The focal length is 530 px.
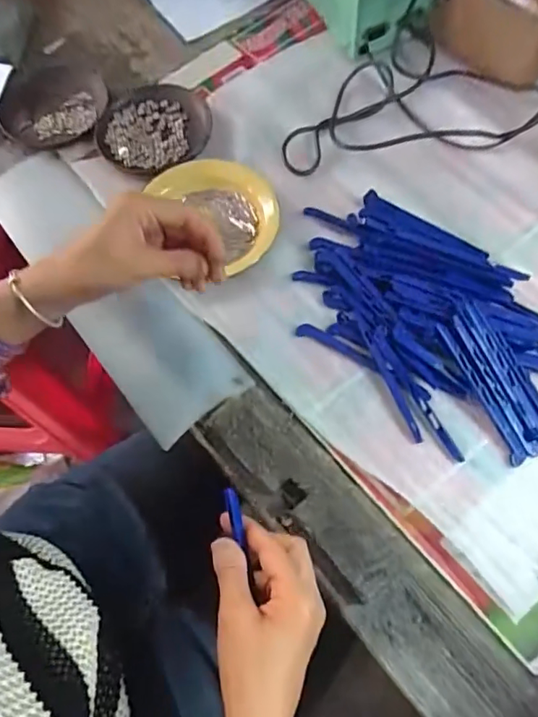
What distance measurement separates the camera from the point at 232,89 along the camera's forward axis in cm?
58.7

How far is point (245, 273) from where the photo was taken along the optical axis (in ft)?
1.602

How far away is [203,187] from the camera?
53.4 cm

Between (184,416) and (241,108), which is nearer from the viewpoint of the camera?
(184,416)

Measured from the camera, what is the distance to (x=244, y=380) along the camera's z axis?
450 millimetres

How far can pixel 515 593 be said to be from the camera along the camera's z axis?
1.217ft

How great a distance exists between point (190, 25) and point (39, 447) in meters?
0.726

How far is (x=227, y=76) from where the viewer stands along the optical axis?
600 mm

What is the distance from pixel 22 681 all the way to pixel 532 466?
1.242 feet

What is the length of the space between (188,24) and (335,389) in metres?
0.585

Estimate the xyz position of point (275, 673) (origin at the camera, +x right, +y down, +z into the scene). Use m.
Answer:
(0.004, 0.183, 0.302)

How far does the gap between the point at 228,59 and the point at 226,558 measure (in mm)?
566

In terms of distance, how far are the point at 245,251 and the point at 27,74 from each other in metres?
0.341

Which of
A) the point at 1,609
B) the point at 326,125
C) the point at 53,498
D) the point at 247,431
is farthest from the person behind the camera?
the point at 326,125

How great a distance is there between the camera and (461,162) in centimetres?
51.1

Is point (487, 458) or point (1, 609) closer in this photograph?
point (1, 609)

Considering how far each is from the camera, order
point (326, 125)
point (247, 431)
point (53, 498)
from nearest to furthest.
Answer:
point (247, 431) → point (53, 498) → point (326, 125)

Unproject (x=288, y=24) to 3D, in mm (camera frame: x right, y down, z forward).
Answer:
(22, -391, 647)

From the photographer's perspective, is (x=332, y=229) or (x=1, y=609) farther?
(x=332, y=229)

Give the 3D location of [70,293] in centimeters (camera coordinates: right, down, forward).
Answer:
(-14.5, -4.7, 38.8)

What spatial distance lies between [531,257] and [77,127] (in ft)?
1.531

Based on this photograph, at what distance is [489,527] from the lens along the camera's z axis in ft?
1.285

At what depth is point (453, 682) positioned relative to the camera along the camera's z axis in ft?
1.160
